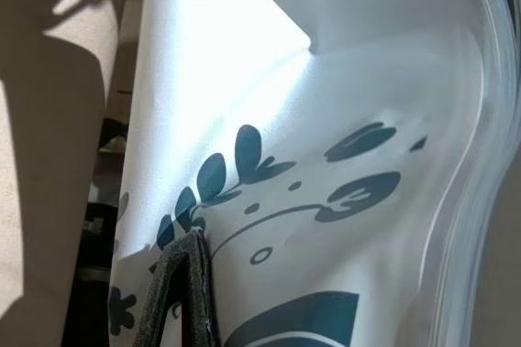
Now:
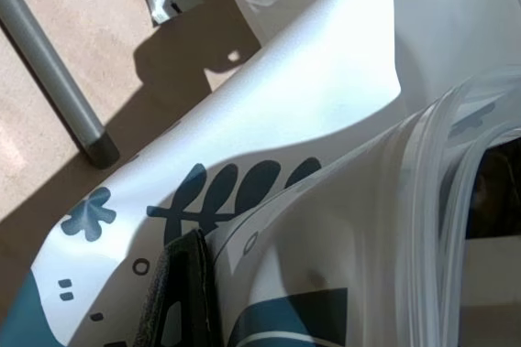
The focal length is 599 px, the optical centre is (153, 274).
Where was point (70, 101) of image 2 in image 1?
out of view
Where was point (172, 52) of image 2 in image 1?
out of view
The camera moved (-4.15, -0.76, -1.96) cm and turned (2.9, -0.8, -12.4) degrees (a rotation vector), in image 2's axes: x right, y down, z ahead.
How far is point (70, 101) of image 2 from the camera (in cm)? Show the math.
In image 1: out of view, so can't triangulate
Depth by eye ≈ 19.7 cm
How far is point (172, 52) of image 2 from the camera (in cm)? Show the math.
In image 1: out of view, so can't triangulate
Depth by eye ≈ 23.1 cm
